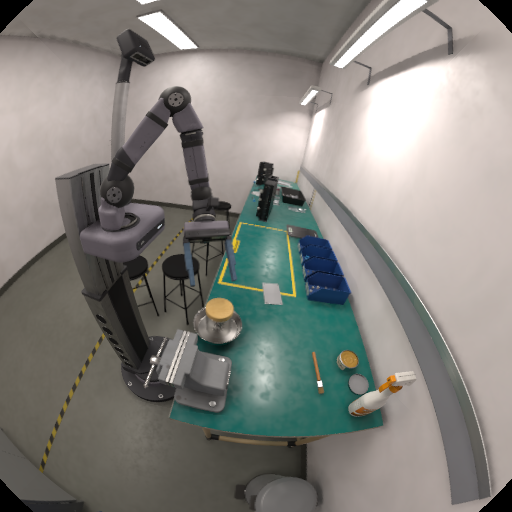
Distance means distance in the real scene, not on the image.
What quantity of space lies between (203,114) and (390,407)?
11.276 feet

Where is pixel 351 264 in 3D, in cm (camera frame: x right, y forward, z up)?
(46.0, 91.2, -4.1)

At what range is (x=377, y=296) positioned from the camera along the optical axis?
652 mm

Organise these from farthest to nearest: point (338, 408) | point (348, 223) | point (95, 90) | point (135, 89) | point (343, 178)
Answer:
1. point (135, 89)
2. point (95, 90)
3. point (343, 178)
4. point (348, 223)
5. point (338, 408)

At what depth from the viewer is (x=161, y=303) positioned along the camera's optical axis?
5.126ft

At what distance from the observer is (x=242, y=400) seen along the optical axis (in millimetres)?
438

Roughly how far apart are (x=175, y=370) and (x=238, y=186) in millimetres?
2955

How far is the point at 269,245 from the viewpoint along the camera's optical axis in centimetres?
113.8

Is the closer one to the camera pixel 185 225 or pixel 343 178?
pixel 185 225

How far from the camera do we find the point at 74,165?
182.0 centimetres

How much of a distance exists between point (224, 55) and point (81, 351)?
3.755m

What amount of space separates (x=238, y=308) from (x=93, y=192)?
639mm

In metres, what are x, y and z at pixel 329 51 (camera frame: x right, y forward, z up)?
(0.886, 1.458, 2.464)

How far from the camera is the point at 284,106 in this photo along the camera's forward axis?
230.6 cm

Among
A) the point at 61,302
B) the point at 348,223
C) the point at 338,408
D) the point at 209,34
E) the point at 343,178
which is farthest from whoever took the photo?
the point at 209,34

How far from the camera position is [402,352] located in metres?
0.443

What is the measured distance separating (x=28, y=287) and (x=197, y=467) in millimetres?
2306

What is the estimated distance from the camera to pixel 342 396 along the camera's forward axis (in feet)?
1.531

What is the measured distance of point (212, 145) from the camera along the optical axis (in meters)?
2.684

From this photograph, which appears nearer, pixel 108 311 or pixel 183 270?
pixel 108 311

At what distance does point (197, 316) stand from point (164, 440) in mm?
885

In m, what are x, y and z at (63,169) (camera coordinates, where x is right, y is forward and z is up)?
(-2.509, 1.644, 1.127)

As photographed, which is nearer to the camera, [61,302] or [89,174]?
[89,174]
